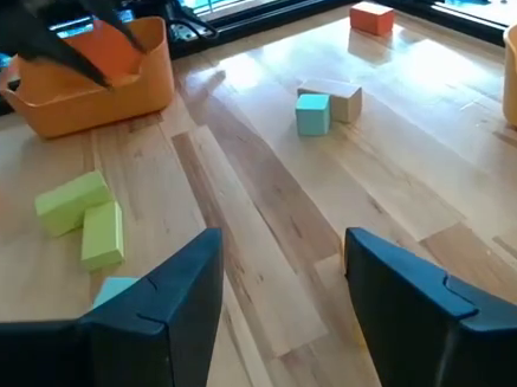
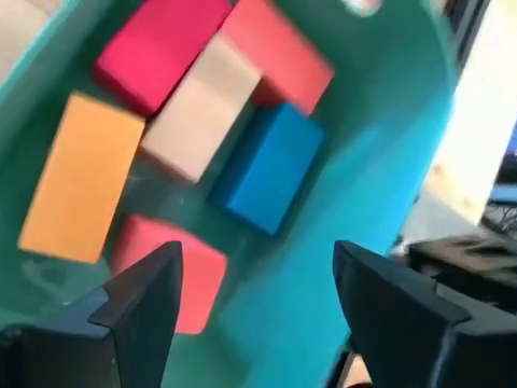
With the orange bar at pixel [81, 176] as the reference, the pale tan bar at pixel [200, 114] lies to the right in the picture.
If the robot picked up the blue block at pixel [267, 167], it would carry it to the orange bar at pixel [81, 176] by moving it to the left in the frame.
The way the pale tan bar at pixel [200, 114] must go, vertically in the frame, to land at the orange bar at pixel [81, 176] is down.
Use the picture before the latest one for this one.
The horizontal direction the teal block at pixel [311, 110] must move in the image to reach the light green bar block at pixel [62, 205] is left.
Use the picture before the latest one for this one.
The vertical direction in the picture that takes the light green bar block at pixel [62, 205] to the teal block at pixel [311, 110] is up.
